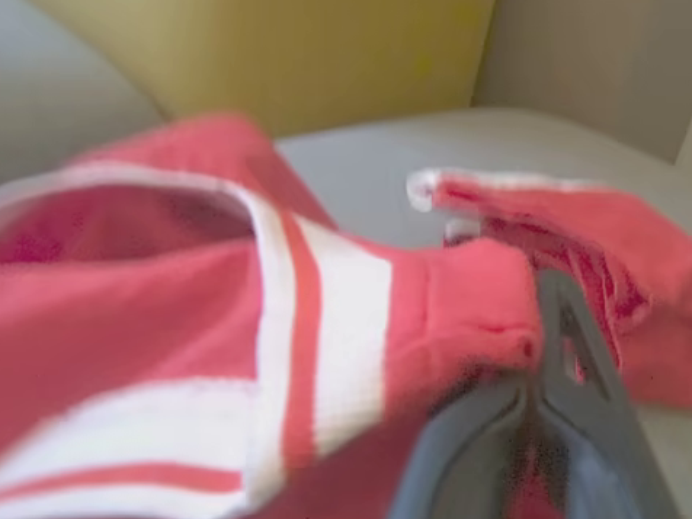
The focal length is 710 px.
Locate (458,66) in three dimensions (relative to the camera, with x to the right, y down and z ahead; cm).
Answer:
(12.0, -20.9, 75.4)

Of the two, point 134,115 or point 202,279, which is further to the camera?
point 134,115

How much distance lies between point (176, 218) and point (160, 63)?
1.795 ft

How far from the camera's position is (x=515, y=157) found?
1.763ft

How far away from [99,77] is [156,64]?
5.3cm

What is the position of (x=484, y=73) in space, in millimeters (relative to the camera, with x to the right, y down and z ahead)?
(155, -212, 787)

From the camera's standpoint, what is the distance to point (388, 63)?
69.6 centimetres

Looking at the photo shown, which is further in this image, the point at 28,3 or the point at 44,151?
the point at 28,3

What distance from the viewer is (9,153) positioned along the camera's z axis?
566 millimetres

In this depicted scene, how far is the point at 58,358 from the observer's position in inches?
5.56

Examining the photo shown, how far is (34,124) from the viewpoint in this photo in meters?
0.581

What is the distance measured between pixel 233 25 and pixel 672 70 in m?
0.459

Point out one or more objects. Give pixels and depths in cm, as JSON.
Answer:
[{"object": "garment", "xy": [76, 359], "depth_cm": 14.0}]

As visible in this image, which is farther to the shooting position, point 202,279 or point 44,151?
point 44,151

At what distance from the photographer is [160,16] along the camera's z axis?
2.153 feet

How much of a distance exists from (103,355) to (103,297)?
0.010m

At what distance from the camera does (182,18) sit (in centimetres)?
63.7

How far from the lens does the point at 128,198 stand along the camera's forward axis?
0.548ft
